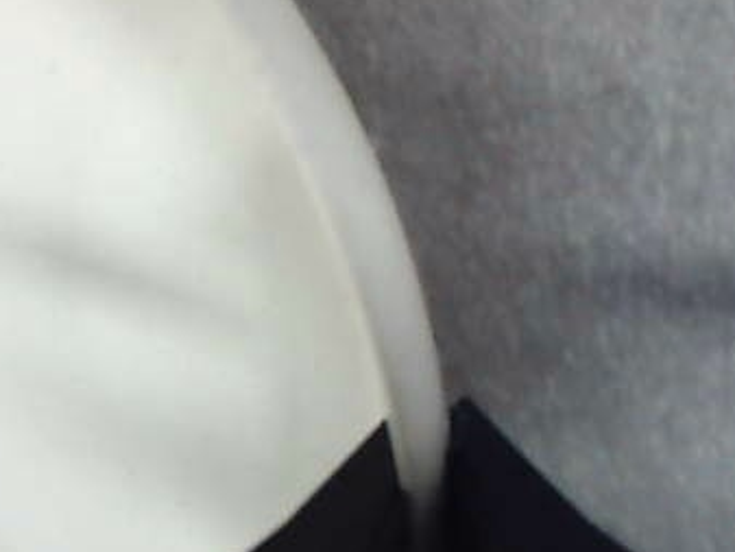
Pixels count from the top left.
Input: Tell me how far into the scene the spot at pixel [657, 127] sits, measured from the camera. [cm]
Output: about 16.5 cm
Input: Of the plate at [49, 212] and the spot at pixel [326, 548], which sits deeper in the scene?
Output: the plate at [49, 212]
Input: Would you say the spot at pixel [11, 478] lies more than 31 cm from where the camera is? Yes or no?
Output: no
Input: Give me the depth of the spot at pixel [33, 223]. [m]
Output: about 0.169 m
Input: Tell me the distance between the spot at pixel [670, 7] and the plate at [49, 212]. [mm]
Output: about 108 mm
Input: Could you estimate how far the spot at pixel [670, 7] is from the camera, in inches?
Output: about 6.3 in
